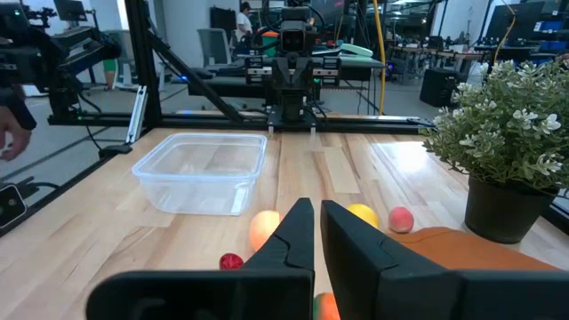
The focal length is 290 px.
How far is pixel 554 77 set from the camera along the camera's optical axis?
0.896ft

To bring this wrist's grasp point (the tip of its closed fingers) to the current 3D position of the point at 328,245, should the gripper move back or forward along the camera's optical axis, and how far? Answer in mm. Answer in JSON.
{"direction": "back", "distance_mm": 19}

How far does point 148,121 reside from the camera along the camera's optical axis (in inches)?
28.93

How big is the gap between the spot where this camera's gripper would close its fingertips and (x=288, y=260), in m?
0.048

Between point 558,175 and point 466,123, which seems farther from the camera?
point 466,123

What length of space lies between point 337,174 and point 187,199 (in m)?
0.270

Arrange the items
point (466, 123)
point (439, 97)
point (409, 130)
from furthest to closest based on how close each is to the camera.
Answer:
point (439, 97) → point (409, 130) → point (466, 123)

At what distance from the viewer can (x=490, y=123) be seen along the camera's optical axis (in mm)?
305

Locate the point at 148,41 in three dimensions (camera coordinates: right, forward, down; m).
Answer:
(-0.313, 0.665, -0.282)

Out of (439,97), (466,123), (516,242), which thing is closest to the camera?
(466,123)

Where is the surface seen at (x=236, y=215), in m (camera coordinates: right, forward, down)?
(-0.067, 0.404, 0.073)

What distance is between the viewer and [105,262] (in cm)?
31.9

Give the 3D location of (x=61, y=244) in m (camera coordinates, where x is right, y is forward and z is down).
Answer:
(-0.268, 0.344, 0.098)

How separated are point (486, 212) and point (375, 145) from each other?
0.335 metres

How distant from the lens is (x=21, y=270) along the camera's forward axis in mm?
306

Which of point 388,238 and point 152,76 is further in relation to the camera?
point 152,76

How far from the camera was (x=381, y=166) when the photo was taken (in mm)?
568

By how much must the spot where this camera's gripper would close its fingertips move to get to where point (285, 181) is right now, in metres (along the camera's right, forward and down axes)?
(-0.007, 0.390, 0.014)

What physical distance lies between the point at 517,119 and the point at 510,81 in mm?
47

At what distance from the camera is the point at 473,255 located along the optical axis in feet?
1.060

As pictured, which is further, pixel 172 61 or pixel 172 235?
pixel 172 61

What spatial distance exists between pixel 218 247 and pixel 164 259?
2.39 inches

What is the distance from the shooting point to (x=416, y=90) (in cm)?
524.5

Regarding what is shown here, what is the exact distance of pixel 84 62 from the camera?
29.09 inches

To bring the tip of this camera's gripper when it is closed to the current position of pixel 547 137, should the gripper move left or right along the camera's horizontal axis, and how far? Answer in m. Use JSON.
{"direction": "right", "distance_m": 0.235}

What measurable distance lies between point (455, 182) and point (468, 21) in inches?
200.02

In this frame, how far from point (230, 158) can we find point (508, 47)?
15.065ft
